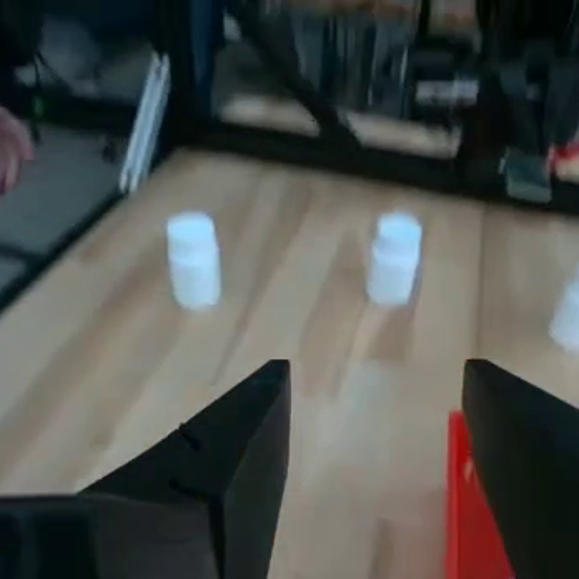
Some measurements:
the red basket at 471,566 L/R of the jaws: right
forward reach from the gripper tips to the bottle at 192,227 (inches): 12.6
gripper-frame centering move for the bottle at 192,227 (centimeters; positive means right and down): -12.6, 4.3
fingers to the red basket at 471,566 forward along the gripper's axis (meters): 0.130
